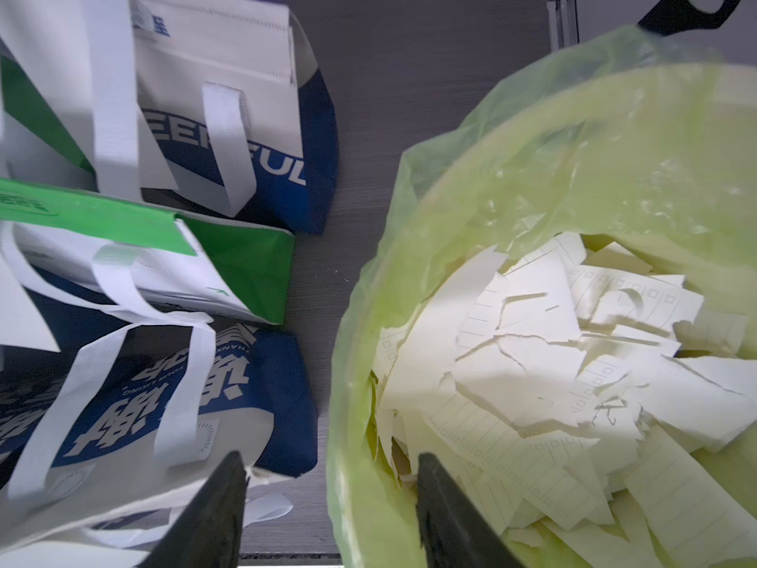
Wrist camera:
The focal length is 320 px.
**Question:** Which direction and how far sideways to align the fingertips with the white receipt at (702, 525)? A rough figure will do. Write numbers in words.
**Answer:** Twenty-one centimetres right.

**Question:** distance from camera to the white receipt at (702, 525)? A rough figure will do. Write numbers in words.
**Answer:** Eighteen centimetres.

**Question:** In image space from the wrist cam, does the gripper go up or down toward the white receipt at (702, 525)?
**Answer:** Down.

